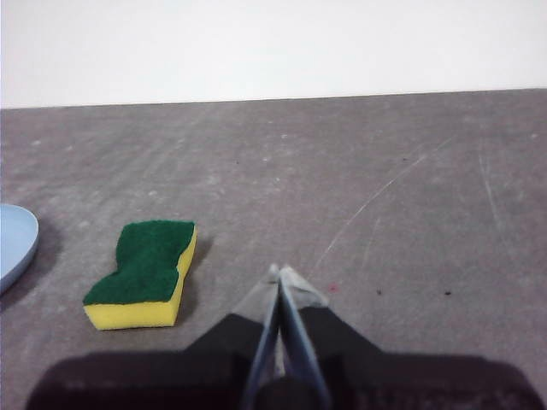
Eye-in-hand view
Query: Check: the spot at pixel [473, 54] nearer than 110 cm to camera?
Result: yes
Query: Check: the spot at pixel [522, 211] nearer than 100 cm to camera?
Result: yes
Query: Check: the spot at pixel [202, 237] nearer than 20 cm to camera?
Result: no
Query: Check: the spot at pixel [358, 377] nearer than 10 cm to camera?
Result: yes
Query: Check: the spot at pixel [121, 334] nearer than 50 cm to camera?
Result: yes
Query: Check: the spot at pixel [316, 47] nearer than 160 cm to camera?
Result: yes
